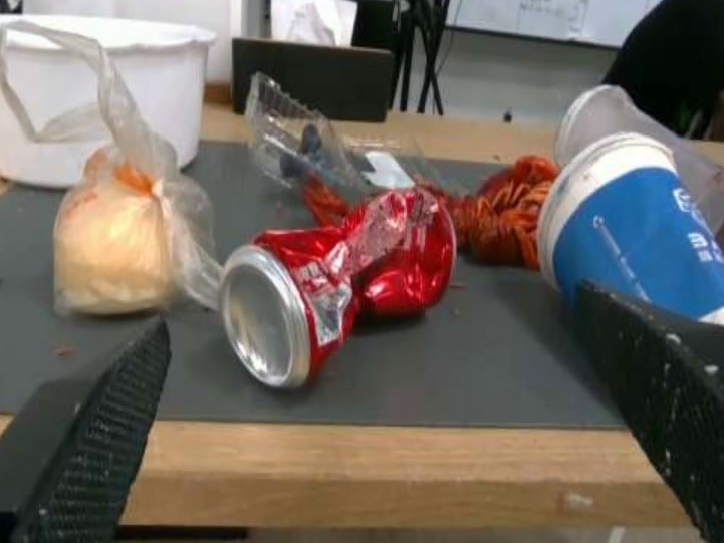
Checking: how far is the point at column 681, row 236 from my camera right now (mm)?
Approx. 254 mm.
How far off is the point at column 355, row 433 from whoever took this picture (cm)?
Approx. 22.3 cm.
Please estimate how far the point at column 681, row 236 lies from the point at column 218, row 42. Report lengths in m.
Approx. 0.647 m.
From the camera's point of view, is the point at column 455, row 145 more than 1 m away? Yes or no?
No.
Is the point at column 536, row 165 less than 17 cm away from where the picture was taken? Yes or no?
No.
